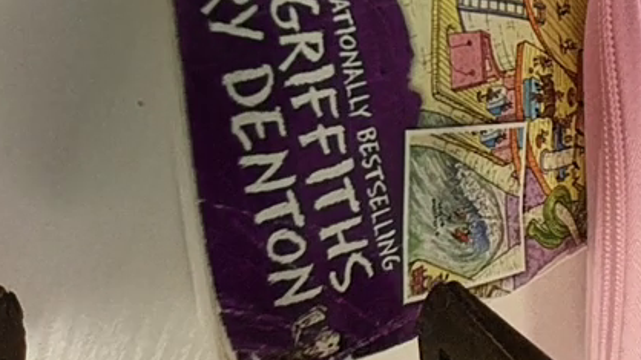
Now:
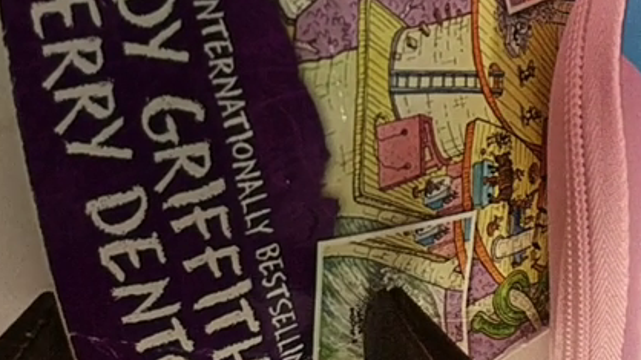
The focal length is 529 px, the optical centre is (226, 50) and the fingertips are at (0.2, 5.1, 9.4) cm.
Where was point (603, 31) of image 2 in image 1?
out of view
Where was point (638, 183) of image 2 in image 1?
out of view
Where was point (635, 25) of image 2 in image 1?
out of view
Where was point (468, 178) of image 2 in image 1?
[520, 91]
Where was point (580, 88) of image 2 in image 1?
[610, 7]
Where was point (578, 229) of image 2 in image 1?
[613, 126]
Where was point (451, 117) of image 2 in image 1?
[505, 36]
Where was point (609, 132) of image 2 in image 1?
[635, 40]
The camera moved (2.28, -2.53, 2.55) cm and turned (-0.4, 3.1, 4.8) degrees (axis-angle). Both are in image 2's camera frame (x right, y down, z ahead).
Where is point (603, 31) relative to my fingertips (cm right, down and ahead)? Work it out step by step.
In image 1: out of view, so can't triangulate
Depth by eye ≈ 8.2 cm
Right of the camera ≈ 7.0 cm
Down from the camera ≈ -0.4 cm
From the fingertips = (right, down, depth) - fingertips = (7.0, -0.4, 8.2) - (0.2, 5.1, 9.4) = (6.8, -5.5, -1.2) cm
Would the fingertips close on that exact spot? no
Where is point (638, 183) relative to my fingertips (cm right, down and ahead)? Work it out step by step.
In image 1: out of view, so can't triangulate
Depth by eye ≈ 7.5 cm
Right of the camera ≈ 7.6 cm
Down from the camera ≈ 2.4 cm
From the fingertips = (right, down, depth) - fingertips = (7.6, 2.4, 7.5) - (0.2, 5.1, 9.4) = (7.4, -2.7, -1.9) cm
Would the fingertips close on that exact spot? no
